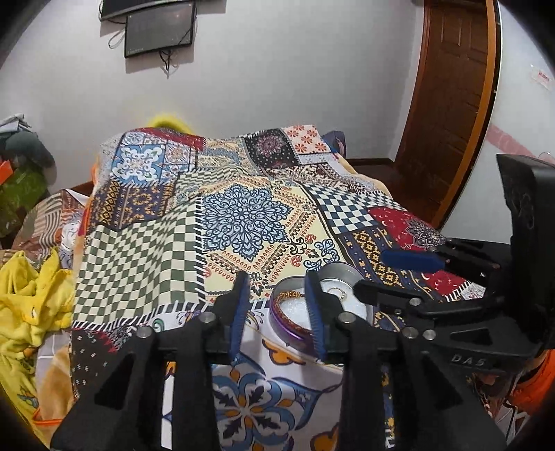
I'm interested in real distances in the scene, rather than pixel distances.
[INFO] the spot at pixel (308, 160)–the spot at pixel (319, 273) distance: 48.6 cm
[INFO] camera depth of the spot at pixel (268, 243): 26.1 cm
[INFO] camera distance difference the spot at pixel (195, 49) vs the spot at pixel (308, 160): 20.4 cm
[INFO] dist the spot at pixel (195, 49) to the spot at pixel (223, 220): 118.7 cm
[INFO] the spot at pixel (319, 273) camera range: 21.0 cm
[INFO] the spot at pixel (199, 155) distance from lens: 47.6 cm
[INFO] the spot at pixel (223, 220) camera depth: 27.7 cm
